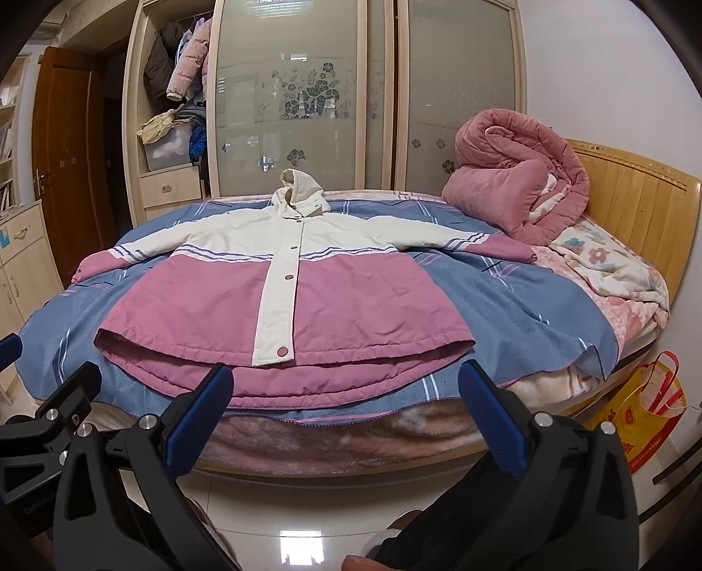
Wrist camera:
<question>distance the surface at (x=456, y=78) and the surface at (x=188, y=100)
(in cm)</question>
<answer>Best guess: 155.6 centimetres.</answer>
<question>how far away is the surface at (x=259, y=381) from the camera in this shot
(in cm)</question>
<answer>Estimated at 30.6 centimetres.</answer>
<question>Is the surface at (x=238, y=266) at less than 31 centimetres from the camera?</question>
<answer>no</answer>
<question>Please compute the straight-line distance between the surface at (x=259, y=381) and the surface at (x=464, y=334). (in cm)</question>
<answer>About 27.6 centimetres apart.</answer>
<question>Measure the surface at (x=238, y=266) to the surface at (x=214, y=213), straight line. (in cm)</question>
<answer>That's roughly 55.1 centimetres.</answer>
<question>So is the surface at (x=464, y=334) further from the camera than 70 centimetres, would you say?</question>
<answer>no</answer>
<question>Do you think the surface at (x=214, y=213) or the surface at (x=152, y=122) is closer to the camera?</question>
<answer>I'd say the surface at (x=214, y=213).</answer>
